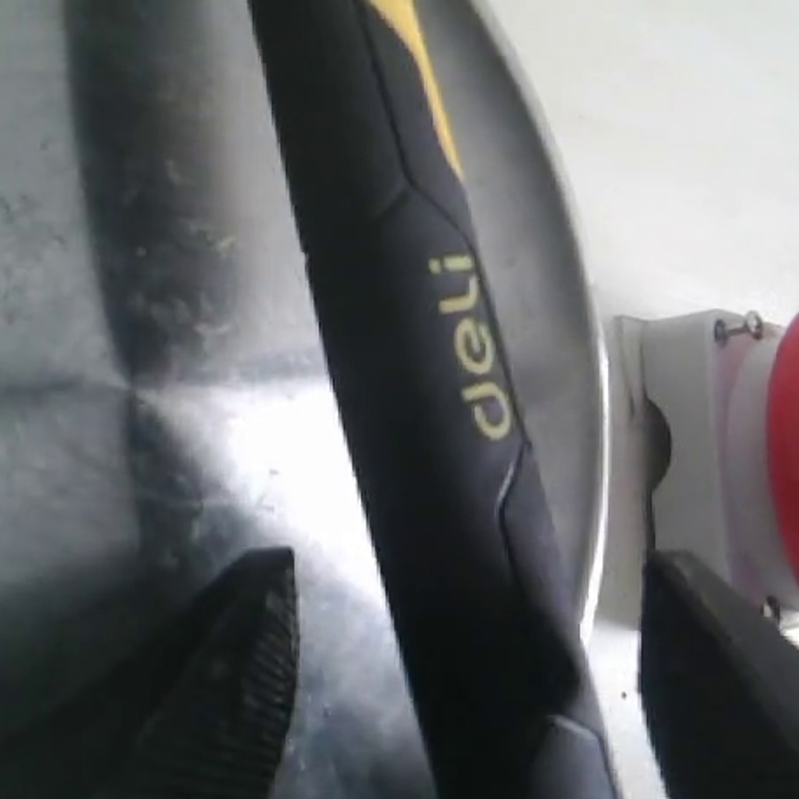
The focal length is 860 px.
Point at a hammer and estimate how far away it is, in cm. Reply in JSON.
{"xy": [438, 388], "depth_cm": 9.4}
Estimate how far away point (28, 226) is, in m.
0.118
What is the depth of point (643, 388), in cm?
23.0
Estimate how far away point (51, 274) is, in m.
0.120
